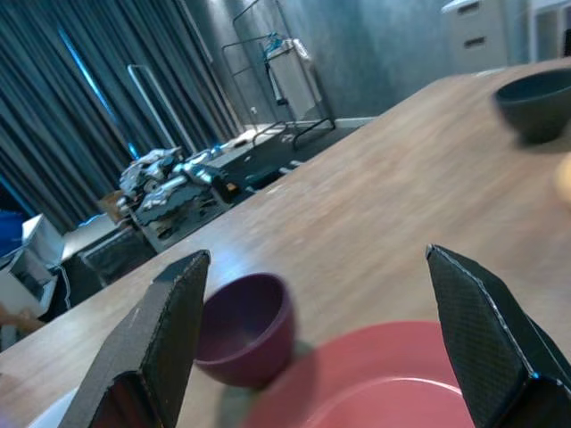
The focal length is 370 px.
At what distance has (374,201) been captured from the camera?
1.659 feet

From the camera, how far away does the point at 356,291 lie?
352mm

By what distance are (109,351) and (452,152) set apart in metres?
0.556

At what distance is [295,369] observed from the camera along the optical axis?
0.271 metres

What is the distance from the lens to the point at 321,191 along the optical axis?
0.618m

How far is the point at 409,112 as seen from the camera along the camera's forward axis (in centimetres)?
80.5

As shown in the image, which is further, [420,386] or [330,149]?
[330,149]

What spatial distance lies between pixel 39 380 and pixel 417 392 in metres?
0.458

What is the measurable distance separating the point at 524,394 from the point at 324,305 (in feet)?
0.958

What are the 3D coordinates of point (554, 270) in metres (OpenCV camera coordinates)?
(0.203, 0.045, 0.276)

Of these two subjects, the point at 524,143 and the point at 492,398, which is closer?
the point at 492,398

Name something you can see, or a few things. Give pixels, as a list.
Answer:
- maroon bowl (245,325)

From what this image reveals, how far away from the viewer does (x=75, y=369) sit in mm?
438

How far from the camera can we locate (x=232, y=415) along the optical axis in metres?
0.279

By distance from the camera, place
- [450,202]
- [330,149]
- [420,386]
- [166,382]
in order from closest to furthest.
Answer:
1. [166,382]
2. [420,386]
3. [450,202]
4. [330,149]

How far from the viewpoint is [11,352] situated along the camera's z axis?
0.554 m

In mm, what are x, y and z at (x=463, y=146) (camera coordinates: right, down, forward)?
(258, -97, 535)

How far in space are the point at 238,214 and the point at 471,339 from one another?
2.012 feet
